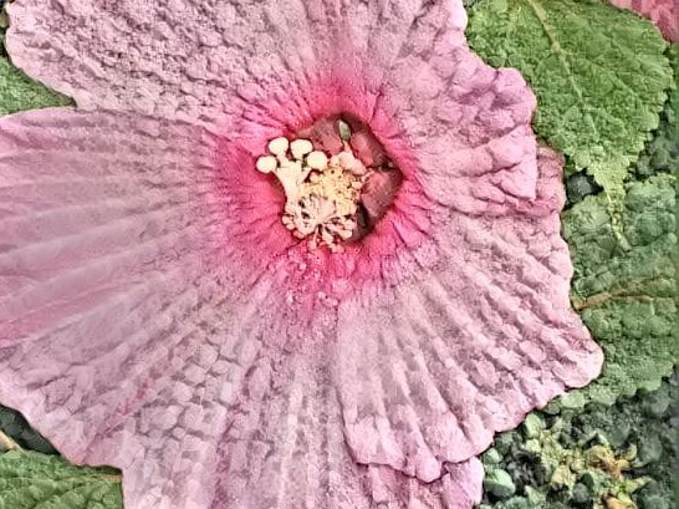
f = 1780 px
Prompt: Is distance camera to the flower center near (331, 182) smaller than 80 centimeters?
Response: Yes.

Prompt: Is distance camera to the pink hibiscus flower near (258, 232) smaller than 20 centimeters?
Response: No.

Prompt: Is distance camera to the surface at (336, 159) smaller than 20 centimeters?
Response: No.

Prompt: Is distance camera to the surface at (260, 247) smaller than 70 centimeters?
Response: Yes.

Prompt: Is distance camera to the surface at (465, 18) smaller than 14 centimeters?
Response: No.

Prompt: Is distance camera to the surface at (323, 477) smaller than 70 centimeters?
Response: Yes.

